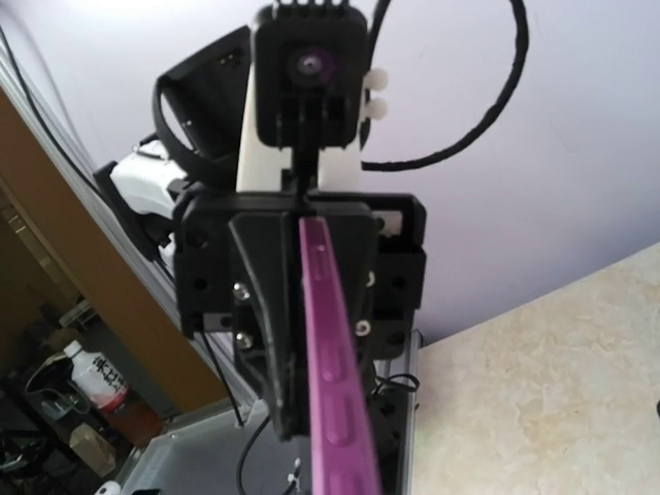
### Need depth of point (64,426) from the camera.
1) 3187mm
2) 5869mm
1) 3187mm

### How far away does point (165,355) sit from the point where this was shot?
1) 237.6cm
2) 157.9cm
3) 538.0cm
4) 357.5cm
2) 157.9cm

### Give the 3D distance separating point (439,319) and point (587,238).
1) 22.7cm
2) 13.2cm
1) 22.7cm

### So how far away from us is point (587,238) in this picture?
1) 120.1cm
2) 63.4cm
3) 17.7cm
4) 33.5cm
2) 63.4cm

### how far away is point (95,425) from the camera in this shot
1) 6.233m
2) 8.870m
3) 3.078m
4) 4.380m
3) 3.078m

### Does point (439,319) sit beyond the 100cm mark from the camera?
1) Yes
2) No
2) No

